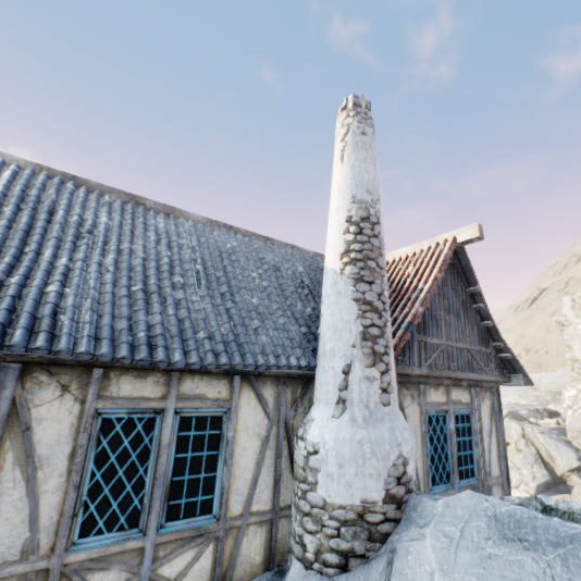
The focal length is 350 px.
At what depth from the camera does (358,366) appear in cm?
483

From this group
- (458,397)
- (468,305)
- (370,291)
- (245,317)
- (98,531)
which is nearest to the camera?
(98,531)

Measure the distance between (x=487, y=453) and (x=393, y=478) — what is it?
415cm

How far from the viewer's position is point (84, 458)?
3.92m

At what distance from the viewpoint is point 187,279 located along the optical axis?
5657 millimetres

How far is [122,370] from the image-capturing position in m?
4.29

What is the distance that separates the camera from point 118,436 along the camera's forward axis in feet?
13.6

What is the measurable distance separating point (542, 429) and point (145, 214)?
1275 inches

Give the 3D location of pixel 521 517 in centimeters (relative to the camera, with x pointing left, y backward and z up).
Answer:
(-249, -369, -243)

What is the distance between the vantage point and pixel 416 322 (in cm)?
584

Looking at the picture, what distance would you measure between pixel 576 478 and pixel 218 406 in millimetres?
29100

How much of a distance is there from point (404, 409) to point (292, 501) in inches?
92.2

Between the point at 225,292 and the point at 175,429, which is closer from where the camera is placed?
the point at 175,429

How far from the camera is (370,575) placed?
3889 mm

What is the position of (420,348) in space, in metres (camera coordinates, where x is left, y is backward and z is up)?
(-2.39, -6.26, -1.06)

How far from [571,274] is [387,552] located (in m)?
90.7

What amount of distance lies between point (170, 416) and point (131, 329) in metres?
1.18

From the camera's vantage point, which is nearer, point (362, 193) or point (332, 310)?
point (332, 310)

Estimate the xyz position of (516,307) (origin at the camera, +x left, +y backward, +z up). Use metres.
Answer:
(-49.93, -74.02, -3.68)

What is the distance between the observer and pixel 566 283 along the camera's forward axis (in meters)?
68.8

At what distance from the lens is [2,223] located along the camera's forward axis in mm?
4623

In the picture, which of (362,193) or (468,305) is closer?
(362,193)

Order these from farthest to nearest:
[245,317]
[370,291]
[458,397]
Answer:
[458,397]
[245,317]
[370,291]
